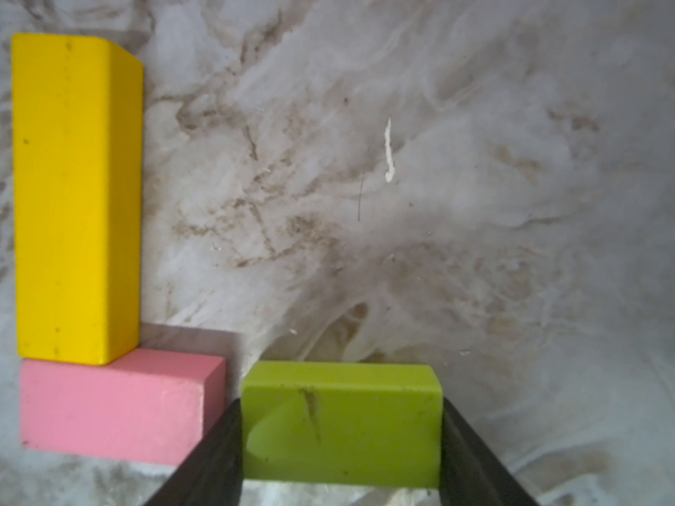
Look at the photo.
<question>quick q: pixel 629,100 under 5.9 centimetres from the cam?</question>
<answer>Nope</answer>
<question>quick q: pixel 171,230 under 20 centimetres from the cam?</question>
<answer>Yep</answer>
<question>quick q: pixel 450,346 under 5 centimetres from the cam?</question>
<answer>Nope</answer>
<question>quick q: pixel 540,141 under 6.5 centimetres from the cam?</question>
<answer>Nope</answer>
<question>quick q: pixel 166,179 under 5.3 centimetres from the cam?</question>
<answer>Nope</answer>
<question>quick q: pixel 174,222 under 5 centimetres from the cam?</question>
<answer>Nope</answer>
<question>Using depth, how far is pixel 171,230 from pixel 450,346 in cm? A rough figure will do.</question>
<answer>Somewhere around 10 centimetres.</answer>
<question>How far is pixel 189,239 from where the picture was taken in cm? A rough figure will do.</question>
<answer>Depth: 10 centimetres.</answer>
